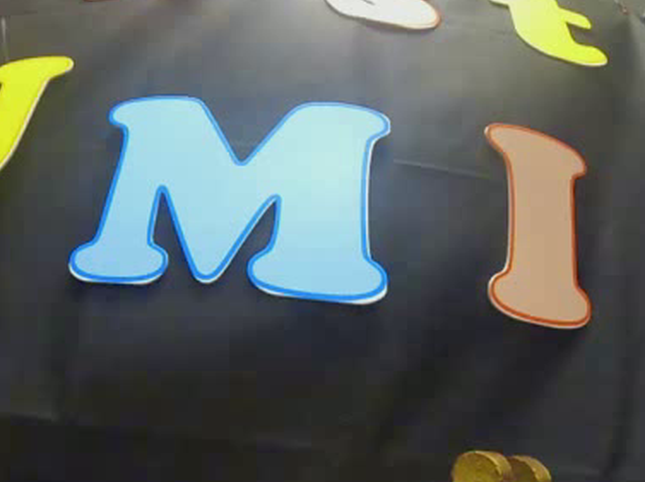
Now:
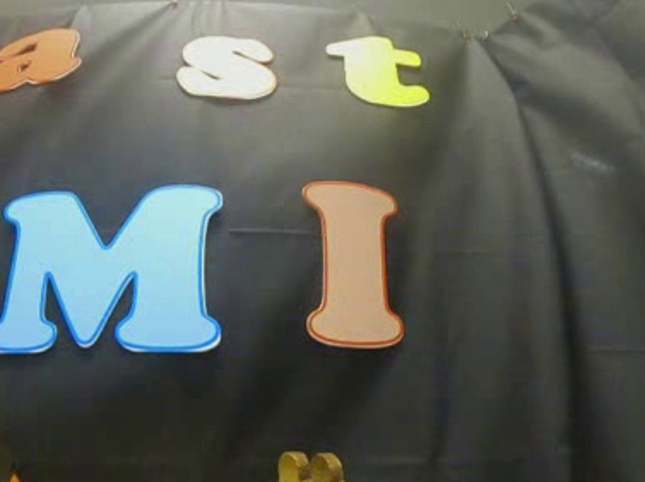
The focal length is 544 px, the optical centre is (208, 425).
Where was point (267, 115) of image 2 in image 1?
[433, 47]
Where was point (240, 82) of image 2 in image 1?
[398, 11]
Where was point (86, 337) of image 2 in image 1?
[207, 270]
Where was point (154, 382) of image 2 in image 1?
[292, 337]
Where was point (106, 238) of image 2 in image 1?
[242, 153]
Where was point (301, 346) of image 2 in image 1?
[476, 315]
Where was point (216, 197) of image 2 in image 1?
[382, 121]
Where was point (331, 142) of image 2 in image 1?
[508, 86]
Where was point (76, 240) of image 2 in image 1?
[201, 151]
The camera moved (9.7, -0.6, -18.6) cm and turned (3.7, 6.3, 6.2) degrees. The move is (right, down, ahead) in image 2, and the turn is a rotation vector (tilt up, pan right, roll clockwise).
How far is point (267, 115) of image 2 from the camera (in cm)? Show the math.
In image 1: (433, 47)
Lens distortion: too large to triangulate
Depth ≈ 84.3 cm
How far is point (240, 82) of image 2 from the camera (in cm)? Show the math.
In image 1: (398, 11)
Lens distortion: too large to triangulate
Depth ≈ 86.7 cm
